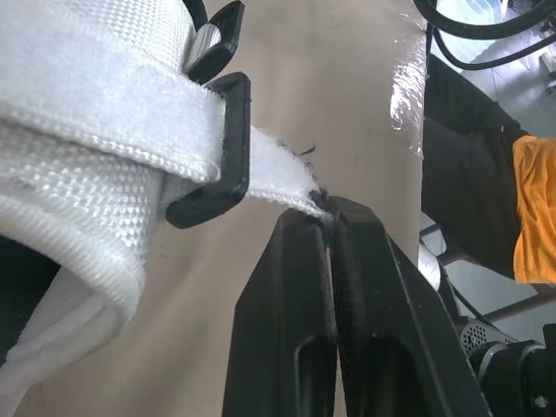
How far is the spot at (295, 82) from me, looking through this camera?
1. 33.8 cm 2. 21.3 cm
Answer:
2
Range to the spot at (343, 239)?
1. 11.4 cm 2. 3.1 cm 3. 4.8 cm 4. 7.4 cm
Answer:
4
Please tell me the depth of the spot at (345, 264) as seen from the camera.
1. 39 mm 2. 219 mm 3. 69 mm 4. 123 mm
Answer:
3
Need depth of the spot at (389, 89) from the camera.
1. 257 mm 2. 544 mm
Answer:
1
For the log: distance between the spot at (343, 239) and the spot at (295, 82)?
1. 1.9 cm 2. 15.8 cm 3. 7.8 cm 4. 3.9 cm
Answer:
2
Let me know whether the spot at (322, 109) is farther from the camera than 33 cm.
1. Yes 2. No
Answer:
2
